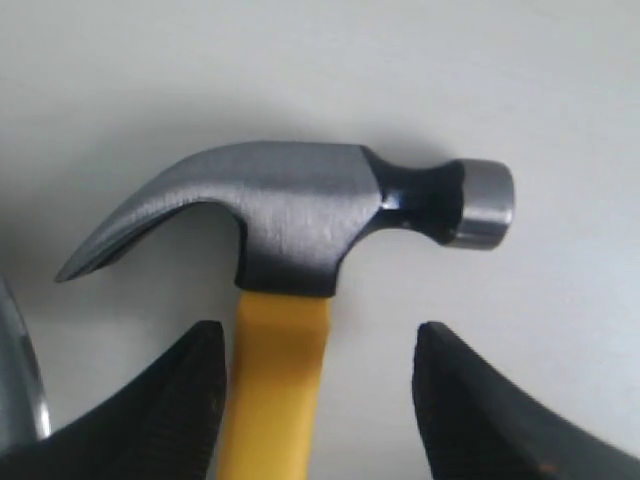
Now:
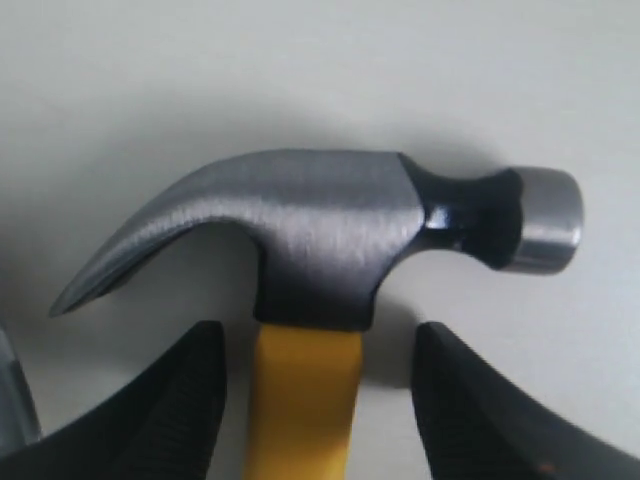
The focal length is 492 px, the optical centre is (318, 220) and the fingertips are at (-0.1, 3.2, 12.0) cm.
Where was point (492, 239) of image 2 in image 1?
[438, 219]
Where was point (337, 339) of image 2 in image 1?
[307, 304]
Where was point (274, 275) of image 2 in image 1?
[253, 249]
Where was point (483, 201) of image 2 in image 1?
[431, 187]
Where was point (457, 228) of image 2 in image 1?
[408, 209]
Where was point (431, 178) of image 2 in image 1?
[389, 167]
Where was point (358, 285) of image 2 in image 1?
[325, 257]
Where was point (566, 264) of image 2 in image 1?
[500, 240]
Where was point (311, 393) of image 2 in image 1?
[284, 349]
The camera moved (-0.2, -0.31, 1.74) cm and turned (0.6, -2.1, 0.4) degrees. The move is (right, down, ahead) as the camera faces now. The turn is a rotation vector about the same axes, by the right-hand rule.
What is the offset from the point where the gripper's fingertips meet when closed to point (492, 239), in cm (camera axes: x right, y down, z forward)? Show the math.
Match in image 1: (438, 219)
Lens distortion: small
Without the rotation = (438, 219) rotated by (-0.6, 2.1, -0.4) degrees = (457, 223)
Parallax in x = 457 - 492 = -35 px
Pixels from centre = 457 - 318 = 139 px
Depth = (focal length × move right - pixels from centre × move ahead) / parallax = (492 × (-0.2) - 139 × 1.74) / (-35) = (-98.4 - 241.86) / (-35) = -340.26 / (-35) = 9.7 cm
Right of the camera = (x - centre x) × depth / focal length = (492 - 318) × 9.7 / 492 = 3.4 cm
Down from the camera = (y - centre y) × depth / focal length = (239 - 220) × 9.7 / 492 = 0.4 cm
From the fingertips = (right, down, depth) - fingertips = (3.4, 0.4, 9.7) - (-0.1, 3.2, 12.0) = (3.5, -2.8, -2.3) cm
Between the fingers? no
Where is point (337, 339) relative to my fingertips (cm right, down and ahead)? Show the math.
Match in image 1: (307, 304)
Lens distortion: small
Without the rotation = (307, 304) rotated by (-0.6, 2.1, -0.4) degrees = (326, 309)
Parallax in y = 309 - 339 = -30 px
Pixels from centre = 309 - 220 = 89 px
Depth = (focal length × move down - pixels from centre × move ahead) / parallax = (492 × (-0.31) - 89 × 1.74) / (-30) = (-152.52 - 154.86) / (-30) = -307.38 / (-30) = 10.2 cm
Right of the camera = (x - centre x) × depth / focal length = (337 - 318) × 10.2 / 492 = 0.4 cm
Down from the camera = (y - centre y) × depth / focal length = (339 - 220) × 10.2 / 492 = 2.5 cm
From the fingertips = (right, down, depth) - fingertips = (0.4, 2.5, 10.2) - (-0.1, 3.2, 12.0) = (0.5, -0.7, -1.8) cm
Between the fingers? maybe
